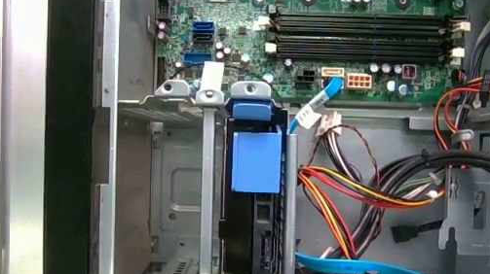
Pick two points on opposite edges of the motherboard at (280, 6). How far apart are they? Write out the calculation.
True size ~ 24.7 cm
Endpoints: (158, 4), (464, 9)
Apparent size = sqrt((464 - 158)**2 + (9 - 4)**2) = 306 px
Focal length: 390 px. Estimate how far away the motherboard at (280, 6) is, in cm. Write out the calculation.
Depth = focal length * true size / apparent size = 390 * 24.7 / 306 = 31.5 cm
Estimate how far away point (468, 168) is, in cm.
26.9
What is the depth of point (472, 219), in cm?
26.9
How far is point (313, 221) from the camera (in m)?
0.33
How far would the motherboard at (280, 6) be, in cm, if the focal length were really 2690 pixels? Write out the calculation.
Depth = focal length * true size / apparent size = 2690 * 24.7 / 306 = 217.1 cm
